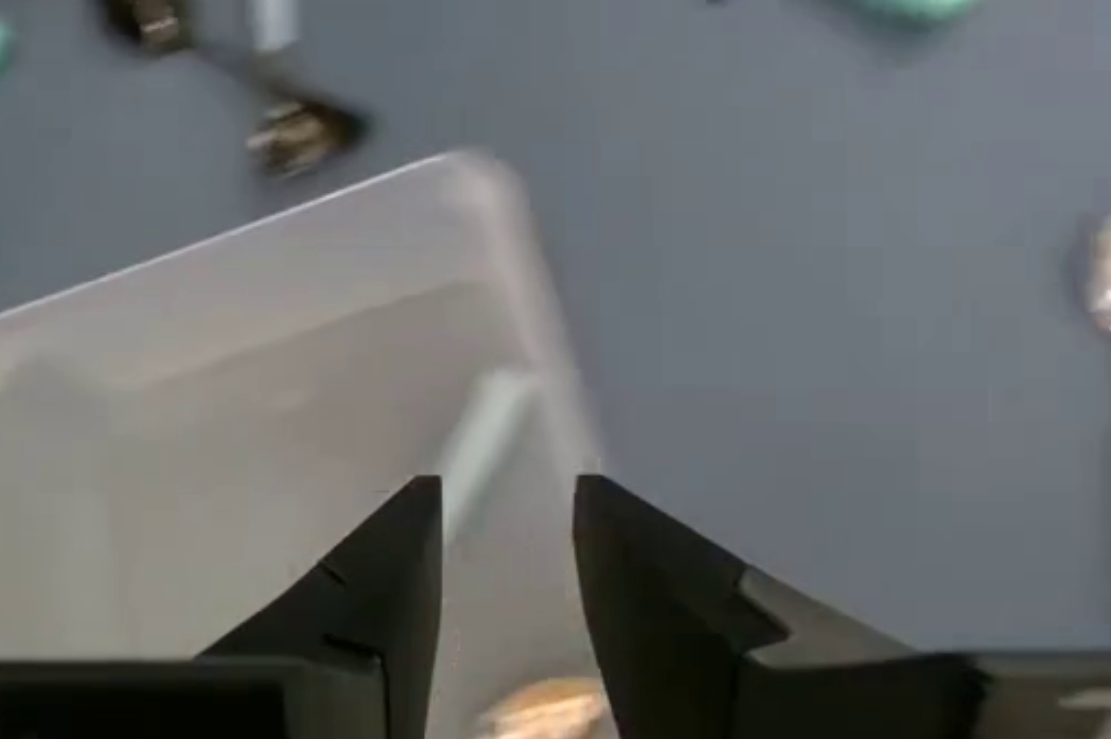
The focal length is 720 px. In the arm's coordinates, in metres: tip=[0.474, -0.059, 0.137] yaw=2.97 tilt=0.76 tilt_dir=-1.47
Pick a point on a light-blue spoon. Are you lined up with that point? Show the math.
Light-blue spoon: pixel (482, 429)
Spot straight below the gripper: (590, 594)
Offset right in the picture ~ -0.033 m
Offset up in the picture ~ 0.054 m
Picture right, in the arm's axes = (cos(yaw), sin(yaw)) = (cos(2.97), sin(2.97)) = (-0.985, 0.171)
Picture up, in the arm's axes = (-sin(yaw), cos(yaw)) = (-0.171, -0.985)
Move = offset right * picture right + offset up * picture up = -0.033 * (-0.985, 0.171) + 0.054 * (-0.171, -0.985) = (0.023, -0.059) m
Target = tip + move = (0.474, -0.059) + (0.023, -0.059) = (0.497, -0.118) m
Distance to move = sqrt(0.023**2 + (-0.059)**2) = 0.063 m
Lined up (within 0.02 m)? 0.063 >= 0.02, so no
